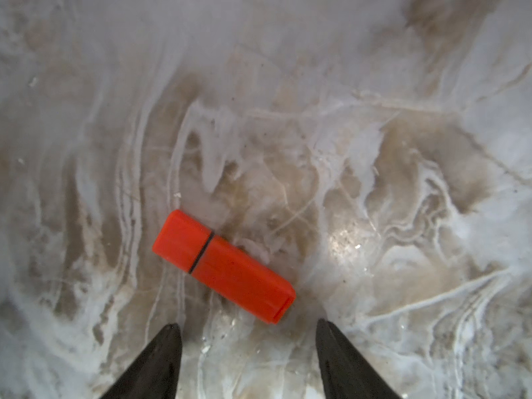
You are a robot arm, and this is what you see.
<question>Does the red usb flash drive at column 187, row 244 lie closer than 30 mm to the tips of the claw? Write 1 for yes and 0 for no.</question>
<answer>0</answer>
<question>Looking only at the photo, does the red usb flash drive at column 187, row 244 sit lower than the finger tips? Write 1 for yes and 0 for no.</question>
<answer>0</answer>
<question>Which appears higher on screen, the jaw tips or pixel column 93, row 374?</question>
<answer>the jaw tips</answer>
